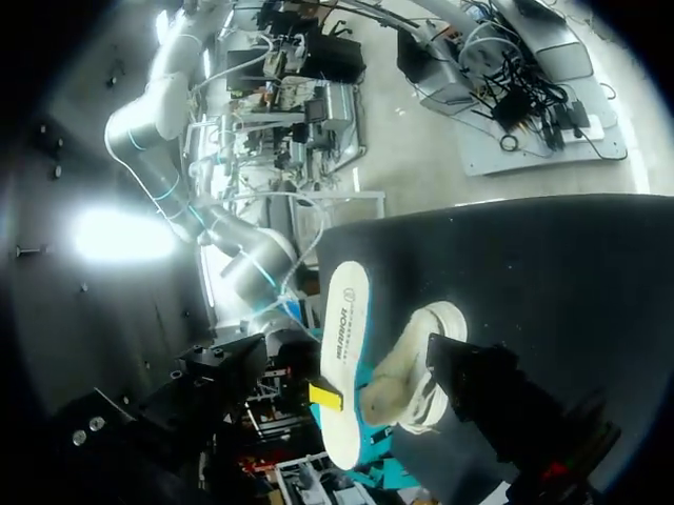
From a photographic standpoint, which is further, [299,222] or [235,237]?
[299,222]

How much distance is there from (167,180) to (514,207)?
2.171 ft

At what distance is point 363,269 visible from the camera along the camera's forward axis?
0.583ft

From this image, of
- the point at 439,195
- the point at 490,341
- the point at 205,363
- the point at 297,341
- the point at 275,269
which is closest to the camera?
the point at 205,363

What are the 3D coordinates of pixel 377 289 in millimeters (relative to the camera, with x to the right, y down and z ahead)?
(68, 61, 452)

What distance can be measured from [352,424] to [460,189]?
42.53 inches

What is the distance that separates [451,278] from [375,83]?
1.795 m

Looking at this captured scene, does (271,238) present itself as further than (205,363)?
Yes

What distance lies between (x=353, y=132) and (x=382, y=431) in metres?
1.951

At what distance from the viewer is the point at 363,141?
1666 millimetres

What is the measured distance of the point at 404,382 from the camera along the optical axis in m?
0.293

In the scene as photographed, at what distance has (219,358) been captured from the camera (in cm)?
6.9

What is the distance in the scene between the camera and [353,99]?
157.6 cm

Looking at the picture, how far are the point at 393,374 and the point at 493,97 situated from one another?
1.003 meters

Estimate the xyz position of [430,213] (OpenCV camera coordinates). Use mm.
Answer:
(122, -67, 296)

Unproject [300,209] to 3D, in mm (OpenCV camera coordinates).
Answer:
(-276, -318, 1370)

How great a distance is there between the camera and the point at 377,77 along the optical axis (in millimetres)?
1306

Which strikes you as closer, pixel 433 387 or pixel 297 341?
pixel 433 387

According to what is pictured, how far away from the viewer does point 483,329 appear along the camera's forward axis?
0.224m

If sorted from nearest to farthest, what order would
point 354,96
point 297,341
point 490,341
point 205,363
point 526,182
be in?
point 205,363 < point 490,341 < point 297,341 < point 526,182 < point 354,96

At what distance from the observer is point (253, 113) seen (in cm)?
155.8

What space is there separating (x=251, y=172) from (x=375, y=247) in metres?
3.951

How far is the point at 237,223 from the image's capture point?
475 mm
